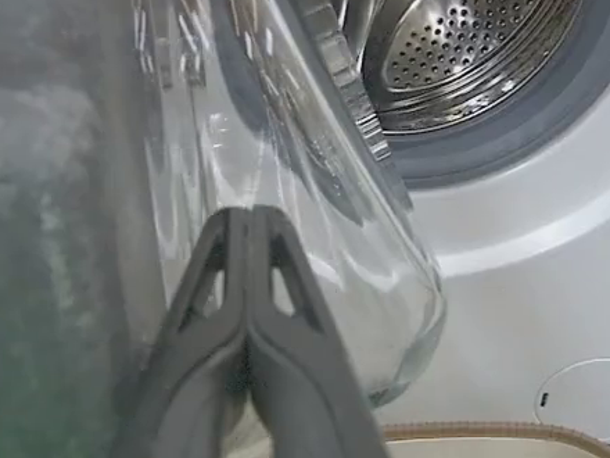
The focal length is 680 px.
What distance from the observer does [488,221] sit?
23.14 inches

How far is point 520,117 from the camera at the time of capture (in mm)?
547

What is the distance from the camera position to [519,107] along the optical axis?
553mm

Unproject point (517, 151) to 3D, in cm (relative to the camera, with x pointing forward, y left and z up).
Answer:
(55.4, -16.9, 6.2)

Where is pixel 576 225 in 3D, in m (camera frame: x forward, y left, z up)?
(0.576, -0.222, 0.003)

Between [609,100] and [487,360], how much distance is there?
0.258 meters

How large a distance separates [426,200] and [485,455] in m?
0.213

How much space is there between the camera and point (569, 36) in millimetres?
530

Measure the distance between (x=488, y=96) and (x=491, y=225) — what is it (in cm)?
11.0

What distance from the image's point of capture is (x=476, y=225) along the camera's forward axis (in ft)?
1.934

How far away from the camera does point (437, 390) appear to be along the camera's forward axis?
0.668m

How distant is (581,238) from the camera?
0.574 meters

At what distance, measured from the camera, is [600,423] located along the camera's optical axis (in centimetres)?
68.9

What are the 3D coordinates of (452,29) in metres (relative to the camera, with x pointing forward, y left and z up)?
(0.861, -0.185, 0.253)

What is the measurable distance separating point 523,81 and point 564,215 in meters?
0.118

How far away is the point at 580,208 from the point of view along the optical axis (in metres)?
0.576
